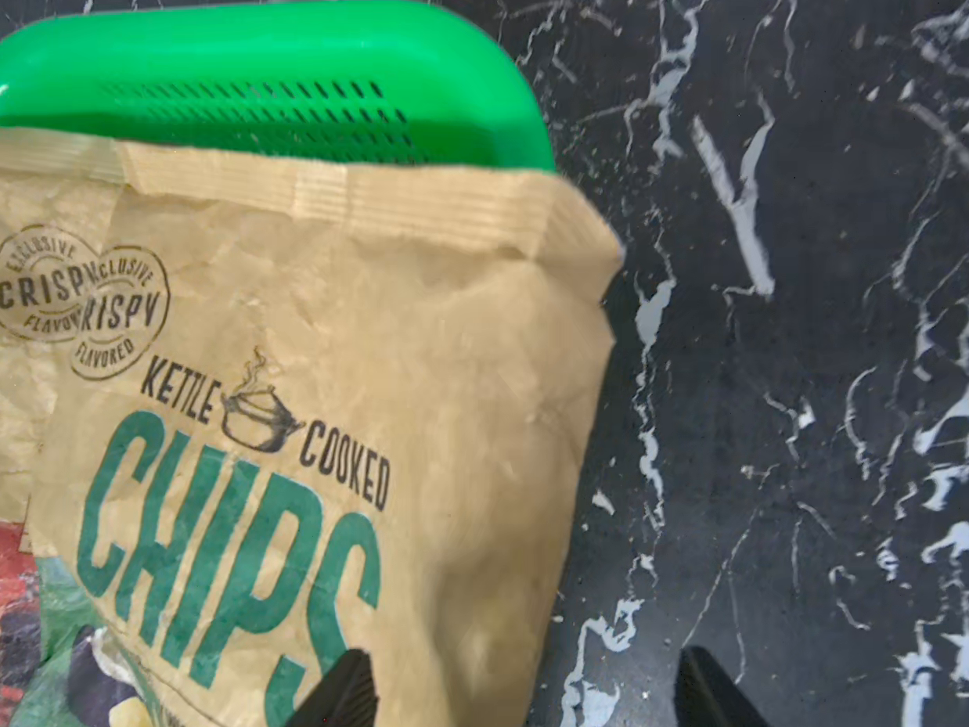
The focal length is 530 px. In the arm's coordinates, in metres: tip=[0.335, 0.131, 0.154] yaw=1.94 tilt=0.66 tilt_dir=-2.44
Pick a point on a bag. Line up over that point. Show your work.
Bag: at (366, 304)
Spot straight below the gripper: (606, 551)
Error right in the image ≈ -0.050 m
Error up in the image ≈ 0.073 m
Image right, in the arm's axes = (cos(yaw), sin(yaw)) = (cos(1.94), sin(1.94)) = (-0.361, 0.933)
Image up, in the arm's axes = (-sin(yaw), cos(yaw)) = (-0.933, -0.361)
Move = error right × image right + error up × image up = -0.050 × (-0.361, 0.933) + 0.073 × (-0.933, -0.361) = (-0.050, -0.073) m
New position = tip + move = (0.335, 0.131) + (-0.050, -0.073) = (0.285, 0.058) m
Distance to move = √((-0.050)² + (-0.073)²) = 0.088 m
Lined up before moving (within 0.02 m)? 0.088 ≥ 0.02, so no
